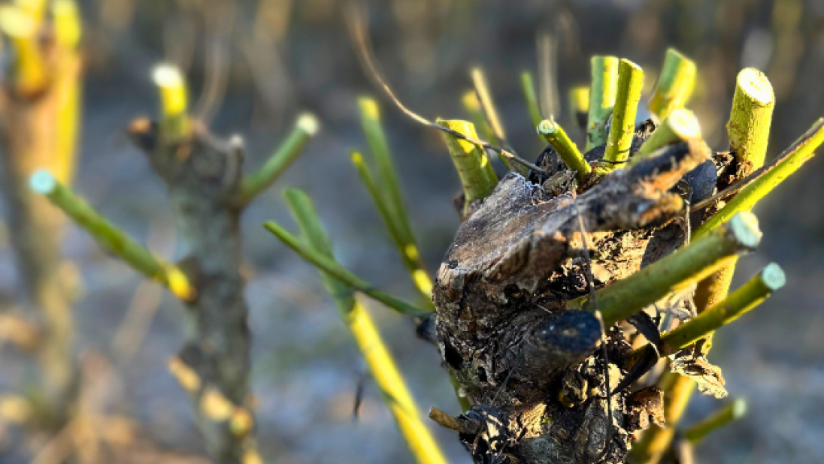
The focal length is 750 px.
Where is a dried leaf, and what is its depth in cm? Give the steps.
Location: (700, 372)
Edge pixels: (675, 354), (726, 393)
Size in pixels = sqrt((726 - 675)^2 + (393 - 354)^2) = 64 px
True size: about 2.5 cm
Distance from the camera = focal length * true size / size in pixels = 750 * 2.5 / 64 = 29.3 cm
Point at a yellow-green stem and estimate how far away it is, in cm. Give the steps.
Location: (674, 269)
Edge pixels: (568, 308), (756, 227)
Size in pixels = sqrt((756 - 568)^2 + (308 - 227)^2) = 205 px
True size: about 6.6 cm
Distance from the camera = focal length * true size / size in pixels = 750 * 6.6 / 205 = 24.1 cm
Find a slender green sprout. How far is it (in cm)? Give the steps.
Location: (746, 161)
Edge pixels: (708, 307), (758, 71)
Size in pixels = sqrt((758 - 708)^2 + (307 - 71)^2) = 241 px
True size: about 9.2 cm
Distance from the camera = focal length * true size / size in pixels = 750 * 9.2 / 241 = 28.6 cm
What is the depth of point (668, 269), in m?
0.245
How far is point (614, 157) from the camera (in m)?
0.301
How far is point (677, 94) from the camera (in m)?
0.357
